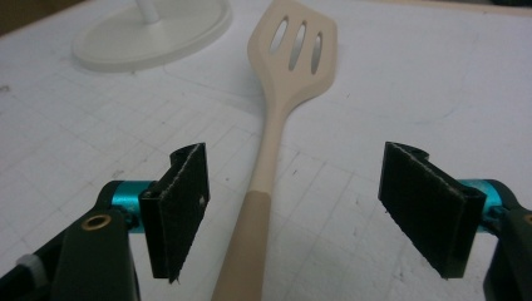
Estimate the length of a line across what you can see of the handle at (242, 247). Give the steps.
Physical size ≈ 2.0 cm
Edges: (229, 244), (265, 253)
Size in pixels = √((265 - 229)² + (253 - 244)²) = 37 px
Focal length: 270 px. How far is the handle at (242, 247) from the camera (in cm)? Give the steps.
Depth = focal length · physical size / size in pixels = 270 · 2.0 / 37 = 14.6 cm
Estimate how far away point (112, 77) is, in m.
0.29
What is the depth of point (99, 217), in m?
0.07
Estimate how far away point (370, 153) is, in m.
0.18
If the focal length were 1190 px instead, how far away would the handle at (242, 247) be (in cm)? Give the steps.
Depth = focal length · physical size / size in pixels = 1190 · 2.0 / 37 = 64.3 cm
